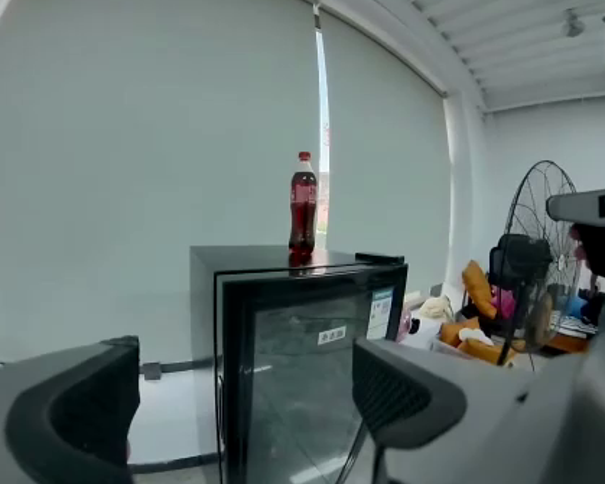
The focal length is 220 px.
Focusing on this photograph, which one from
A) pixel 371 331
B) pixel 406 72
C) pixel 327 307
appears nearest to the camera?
pixel 327 307

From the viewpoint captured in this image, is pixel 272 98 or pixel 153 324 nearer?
pixel 153 324

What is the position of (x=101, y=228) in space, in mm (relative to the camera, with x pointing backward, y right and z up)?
(-553, -691, 46)

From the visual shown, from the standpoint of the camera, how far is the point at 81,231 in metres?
0.509

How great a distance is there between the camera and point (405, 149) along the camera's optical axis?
153.8 cm

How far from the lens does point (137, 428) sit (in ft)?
1.634

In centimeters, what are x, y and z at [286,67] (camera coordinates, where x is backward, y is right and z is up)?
(-92.6, -3.9, 88.1)

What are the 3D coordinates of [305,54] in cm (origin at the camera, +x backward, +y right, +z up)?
(-98.6, 6.7, 102.5)

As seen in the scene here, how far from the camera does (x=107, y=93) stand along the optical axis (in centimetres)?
49.6

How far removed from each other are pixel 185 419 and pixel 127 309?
0.477 metres

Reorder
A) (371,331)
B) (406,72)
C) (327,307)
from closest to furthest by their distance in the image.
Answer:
(327,307)
(371,331)
(406,72)

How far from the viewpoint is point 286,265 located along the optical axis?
362mm

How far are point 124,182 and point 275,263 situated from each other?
663 millimetres

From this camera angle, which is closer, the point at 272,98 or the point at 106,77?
the point at 106,77

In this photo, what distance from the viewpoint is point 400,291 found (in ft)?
1.446

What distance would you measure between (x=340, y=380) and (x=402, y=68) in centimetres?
222.9

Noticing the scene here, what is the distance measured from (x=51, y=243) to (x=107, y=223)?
23.3cm

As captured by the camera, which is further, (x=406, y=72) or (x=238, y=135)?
(x=406, y=72)

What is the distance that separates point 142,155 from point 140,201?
174 millimetres

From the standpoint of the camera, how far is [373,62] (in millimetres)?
1319

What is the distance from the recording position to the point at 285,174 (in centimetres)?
96.9

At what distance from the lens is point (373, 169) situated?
1326 millimetres

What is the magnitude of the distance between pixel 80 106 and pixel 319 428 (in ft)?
3.969
